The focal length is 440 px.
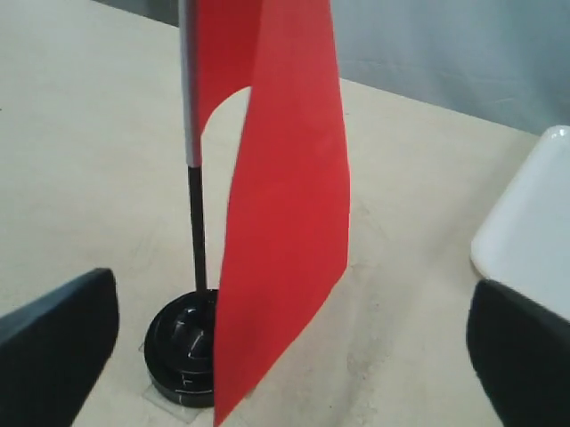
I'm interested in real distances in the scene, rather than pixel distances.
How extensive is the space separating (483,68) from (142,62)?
0.78m

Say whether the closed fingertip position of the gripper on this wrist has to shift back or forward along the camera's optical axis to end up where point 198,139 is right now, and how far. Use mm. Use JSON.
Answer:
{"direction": "forward", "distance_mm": 39}

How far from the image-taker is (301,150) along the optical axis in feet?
0.51

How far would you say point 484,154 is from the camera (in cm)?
42.8

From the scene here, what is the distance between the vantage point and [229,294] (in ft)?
0.45

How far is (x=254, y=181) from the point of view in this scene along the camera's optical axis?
133 millimetres

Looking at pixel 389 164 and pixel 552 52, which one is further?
pixel 552 52

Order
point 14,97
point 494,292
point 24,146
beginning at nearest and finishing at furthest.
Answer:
point 494,292 → point 24,146 → point 14,97

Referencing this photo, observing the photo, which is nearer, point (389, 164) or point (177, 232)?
point (177, 232)

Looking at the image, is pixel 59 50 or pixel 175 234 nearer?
pixel 175 234

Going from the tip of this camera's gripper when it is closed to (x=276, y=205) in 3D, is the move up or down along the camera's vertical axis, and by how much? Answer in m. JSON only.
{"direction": "up", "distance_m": 0.030}

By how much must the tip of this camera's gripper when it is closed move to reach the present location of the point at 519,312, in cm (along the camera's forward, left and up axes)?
(-2.2, -5.1, 0.8)

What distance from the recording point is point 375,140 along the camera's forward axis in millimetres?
433

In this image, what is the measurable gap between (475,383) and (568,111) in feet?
3.02

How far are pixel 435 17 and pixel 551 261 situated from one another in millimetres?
813

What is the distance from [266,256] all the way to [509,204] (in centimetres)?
28.5

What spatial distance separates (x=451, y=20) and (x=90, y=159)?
87.0 centimetres

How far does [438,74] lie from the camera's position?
1.05 meters

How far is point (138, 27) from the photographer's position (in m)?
0.62

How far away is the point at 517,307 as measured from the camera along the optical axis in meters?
0.10

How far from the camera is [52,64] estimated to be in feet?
1.68

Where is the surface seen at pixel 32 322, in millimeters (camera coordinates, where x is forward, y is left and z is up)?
(85, 48, -24)

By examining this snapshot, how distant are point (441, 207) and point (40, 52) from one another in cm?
49.1

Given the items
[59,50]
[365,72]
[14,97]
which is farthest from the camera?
[365,72]

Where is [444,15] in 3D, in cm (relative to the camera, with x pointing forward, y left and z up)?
(97.2, -35.3, 39.5)

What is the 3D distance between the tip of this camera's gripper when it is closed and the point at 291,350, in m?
0.14

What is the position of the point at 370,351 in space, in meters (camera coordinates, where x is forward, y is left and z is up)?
(0.255, -0.050, -0.090)
